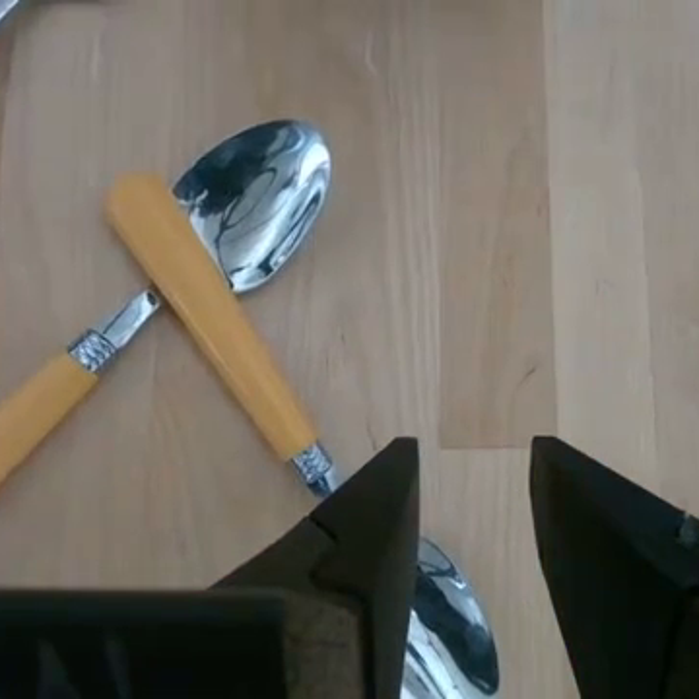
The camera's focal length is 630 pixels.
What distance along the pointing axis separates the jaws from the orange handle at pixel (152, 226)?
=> 88 millimeters.
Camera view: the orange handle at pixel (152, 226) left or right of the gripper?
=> Left.
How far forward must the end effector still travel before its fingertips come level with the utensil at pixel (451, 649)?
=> 46 millimeters.
